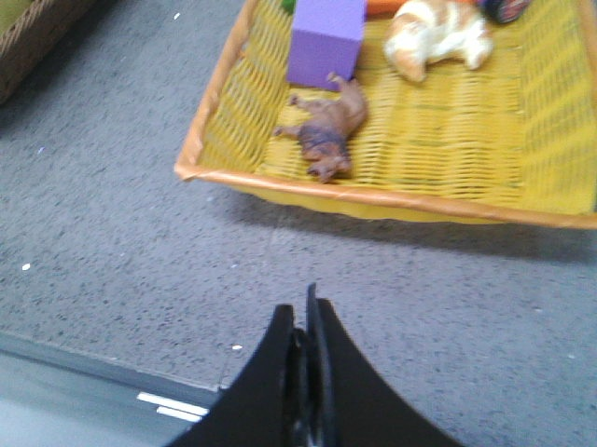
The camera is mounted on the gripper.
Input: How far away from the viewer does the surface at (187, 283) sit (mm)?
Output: About 342 millimetres from the camera.
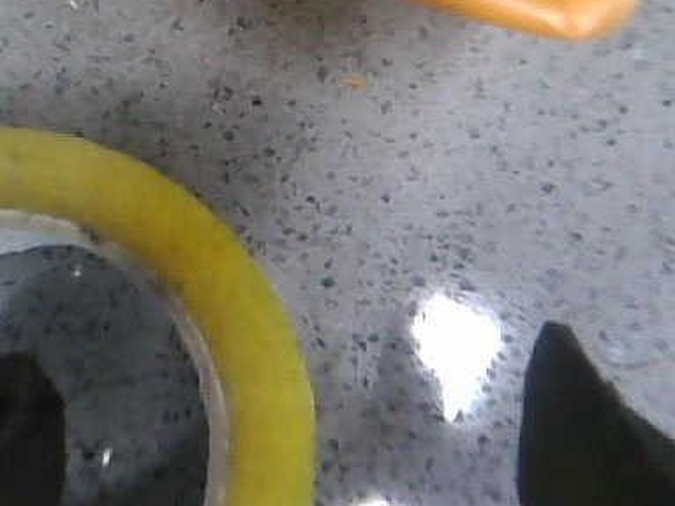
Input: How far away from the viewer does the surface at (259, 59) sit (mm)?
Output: About 201 millimetres from the camera.
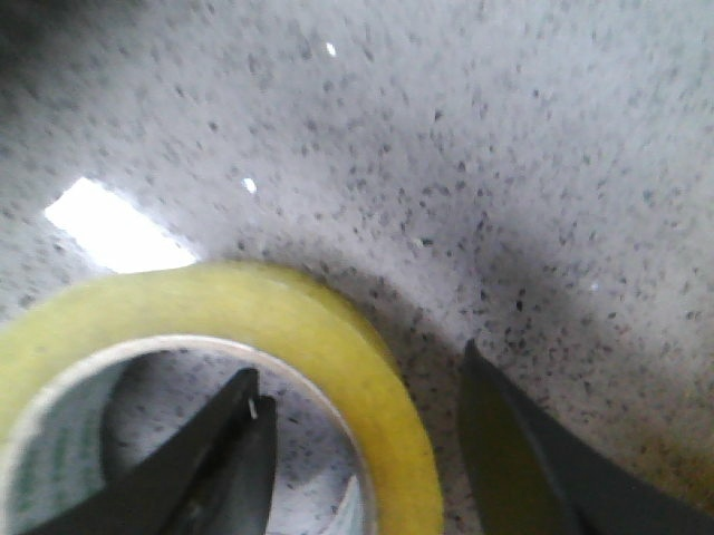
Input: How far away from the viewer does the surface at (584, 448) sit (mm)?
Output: About 79 millimetres from the camera.
